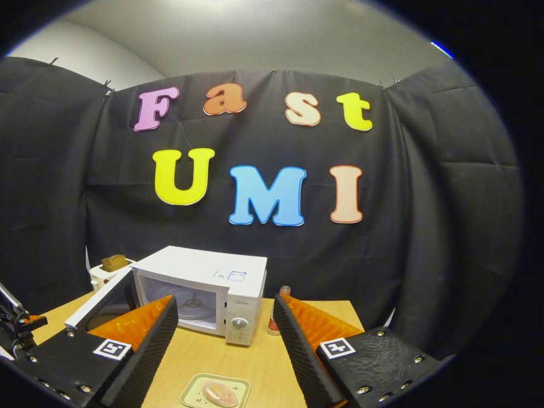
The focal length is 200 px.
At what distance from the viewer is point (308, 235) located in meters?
0.903

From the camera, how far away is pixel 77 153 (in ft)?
2.371

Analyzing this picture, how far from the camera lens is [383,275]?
0.872 meters

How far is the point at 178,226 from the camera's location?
2.932 ft

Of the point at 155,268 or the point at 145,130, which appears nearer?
the point at 155,268

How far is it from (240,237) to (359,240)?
578mm

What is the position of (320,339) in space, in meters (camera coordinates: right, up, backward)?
(0.031, -0.078, -0.080)

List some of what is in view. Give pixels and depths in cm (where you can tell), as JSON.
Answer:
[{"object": "microwave", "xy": [224, 279], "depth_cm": 49.8}, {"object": "bottle", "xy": [284, 292]}, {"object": "bun", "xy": [219, 394]}]

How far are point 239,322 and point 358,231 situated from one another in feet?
2.337

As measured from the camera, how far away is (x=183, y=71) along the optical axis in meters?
1.750

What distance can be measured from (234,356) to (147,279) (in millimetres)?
395

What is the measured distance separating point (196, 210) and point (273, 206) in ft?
1.206

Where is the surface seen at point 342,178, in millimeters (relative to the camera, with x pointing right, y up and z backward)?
(346, 138, -923)

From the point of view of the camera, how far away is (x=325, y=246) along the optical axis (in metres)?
0.897

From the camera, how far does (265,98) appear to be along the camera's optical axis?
93.3 centimetres

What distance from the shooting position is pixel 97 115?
801 mm
